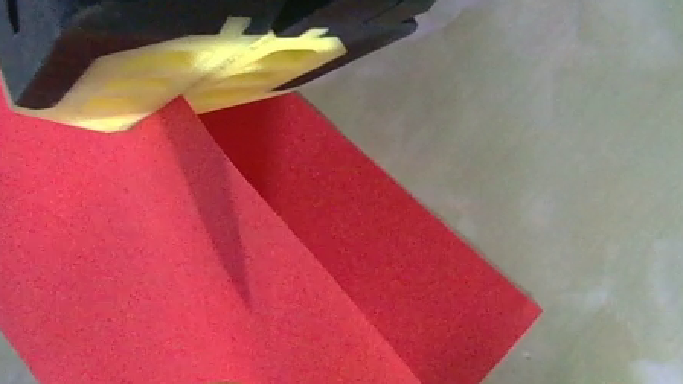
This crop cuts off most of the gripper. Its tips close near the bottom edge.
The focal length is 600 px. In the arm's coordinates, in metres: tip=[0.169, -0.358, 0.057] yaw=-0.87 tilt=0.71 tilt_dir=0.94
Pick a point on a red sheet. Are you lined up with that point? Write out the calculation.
Red sheet: pixel (391, 297)
Where the gripper would land if lowered straight down: (455, 354)
Offset right in the picture ≈ -0.015 m
Offset up in the picture ≈ 0.012 m
Picture right, in the arm's axes = (cos(yaw), sin(yaw)) = (cos(-0.87), sin(-0.87)) = (0.645, -0.764)
Picture up, in the arm's axes = (-sin(yaw), cos(yaw)) = (0.764, 0.645)
Move = offset right * picture right + offset up * picture up = -0.015 * (0.645, -0.764) + 0.012 * (0.764, 0.645) = (-0.001, 0.019) m
Target = tip + move = (0.169, -0.358) + (-0.001, 0.019) = (0.168, -0.339) m
Length of the move = sqrt((-0.001)^2 + 0.019^2) = 0.019 m
Lined up (within 0.02 m)? 0.019 < 0.02, so yes
